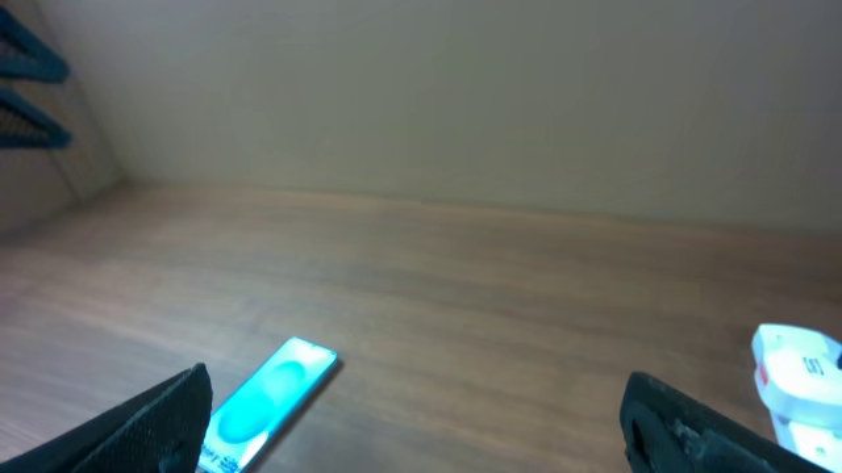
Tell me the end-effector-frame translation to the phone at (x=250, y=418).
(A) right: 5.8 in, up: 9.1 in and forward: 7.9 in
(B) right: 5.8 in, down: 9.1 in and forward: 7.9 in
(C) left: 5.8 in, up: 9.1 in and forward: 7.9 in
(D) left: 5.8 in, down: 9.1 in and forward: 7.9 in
D
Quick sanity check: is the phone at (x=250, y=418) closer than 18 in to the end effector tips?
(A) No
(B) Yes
B
